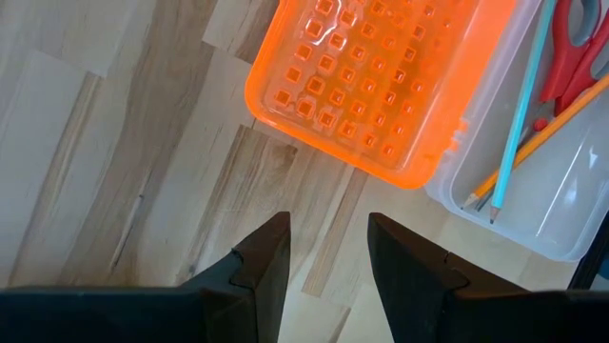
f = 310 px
- Would the test x > width / 2 evaluate to true for the red-handled scissors?
= yes
- If I put my fingers on the right side of the lid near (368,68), from the camera's view, are they between the lid and the red-handled scissors?
= yes
